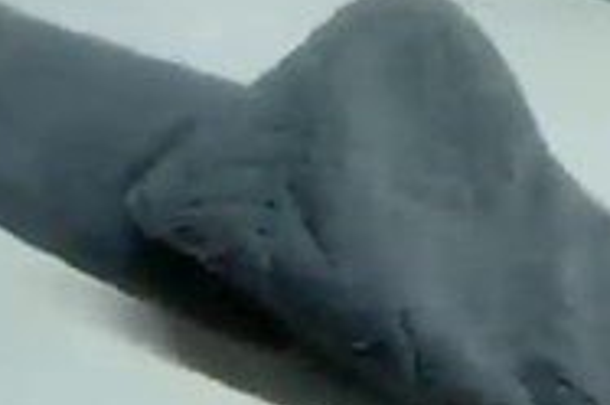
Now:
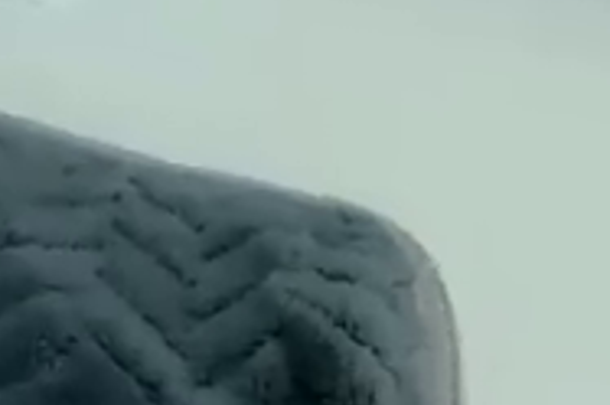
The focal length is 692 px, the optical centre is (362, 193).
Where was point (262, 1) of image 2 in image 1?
out of view
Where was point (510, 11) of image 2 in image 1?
out of view
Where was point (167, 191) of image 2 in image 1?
out of view
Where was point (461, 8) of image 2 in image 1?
out of view
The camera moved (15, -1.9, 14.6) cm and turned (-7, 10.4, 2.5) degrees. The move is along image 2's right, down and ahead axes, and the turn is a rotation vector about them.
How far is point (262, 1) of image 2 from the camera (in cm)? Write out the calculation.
Match in image 1: out of view, so can't triangulate
Estimated depth ~ 35.9 cm
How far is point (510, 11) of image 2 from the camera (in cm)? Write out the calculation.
Match in image 1: out of view, so can't triangulate
Estimated depth ~ 45.9 cm
